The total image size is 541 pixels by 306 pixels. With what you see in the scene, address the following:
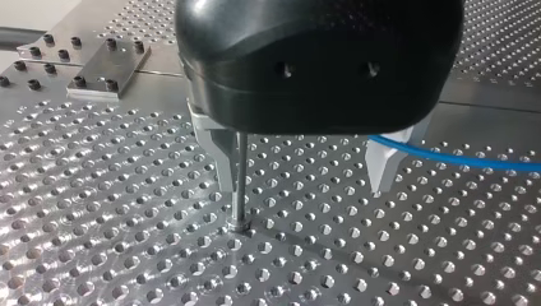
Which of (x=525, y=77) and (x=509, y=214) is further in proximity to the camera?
(x=525, y=77)

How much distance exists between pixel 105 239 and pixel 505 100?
1.335ft

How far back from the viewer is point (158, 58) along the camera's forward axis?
16.59 inches

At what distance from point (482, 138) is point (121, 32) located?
0.407 metres

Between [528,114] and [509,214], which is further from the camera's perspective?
[528,114]

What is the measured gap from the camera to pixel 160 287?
229 mm

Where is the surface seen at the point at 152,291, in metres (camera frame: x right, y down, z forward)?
(-0.072, 0.074, 0.227)

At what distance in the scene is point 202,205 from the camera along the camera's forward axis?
27.8 cm

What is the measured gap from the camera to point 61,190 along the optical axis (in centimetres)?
27.7

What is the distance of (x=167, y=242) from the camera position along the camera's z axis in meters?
0.252

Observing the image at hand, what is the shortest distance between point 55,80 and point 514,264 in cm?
41.6

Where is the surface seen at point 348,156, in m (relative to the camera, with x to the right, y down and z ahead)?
(0.063, -0.008, 0.328)

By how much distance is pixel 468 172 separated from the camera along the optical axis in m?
0.324

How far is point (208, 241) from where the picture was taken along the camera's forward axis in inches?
10.07

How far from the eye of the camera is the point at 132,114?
35.1 centimetres

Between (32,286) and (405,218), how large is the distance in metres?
0.245

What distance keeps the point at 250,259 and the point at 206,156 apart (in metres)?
0.103

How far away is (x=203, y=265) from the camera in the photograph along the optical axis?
242 millimetres

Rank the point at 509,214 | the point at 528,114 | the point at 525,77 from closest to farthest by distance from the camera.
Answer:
the point at 509,214 < the point at 528,114 < the point at 525,77

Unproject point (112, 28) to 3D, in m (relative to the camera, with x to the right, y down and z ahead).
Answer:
(-0.193, -0.162, 0.463)

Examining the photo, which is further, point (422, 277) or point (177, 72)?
point (177, 72)

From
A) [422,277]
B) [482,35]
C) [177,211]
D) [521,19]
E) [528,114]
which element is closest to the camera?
[422,277]

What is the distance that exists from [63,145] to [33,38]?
27.3 centimetres
